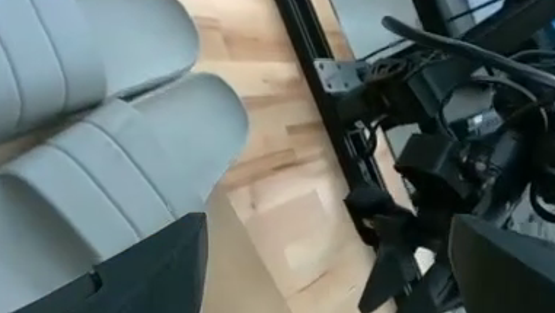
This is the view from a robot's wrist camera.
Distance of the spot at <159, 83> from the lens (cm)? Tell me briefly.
The depth of the spot at <159, 83> is 35.5 centimetres.

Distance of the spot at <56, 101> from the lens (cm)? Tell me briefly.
The depth of the spot at <56, 101> is 25.2 centimetres.

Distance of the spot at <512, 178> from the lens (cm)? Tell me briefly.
The depth of the spot at <512, 178> is 35.7 centimetres.

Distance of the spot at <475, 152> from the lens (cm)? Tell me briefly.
The depth of the spot at <475, 152> is 35.6 centimetres.

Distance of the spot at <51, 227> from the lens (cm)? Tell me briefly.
The depth of the spot at <51, 227> is 24.2 centimetres.

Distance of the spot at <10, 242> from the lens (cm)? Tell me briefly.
The depth of the spot at <10, 242> is 22.9 centimetres.

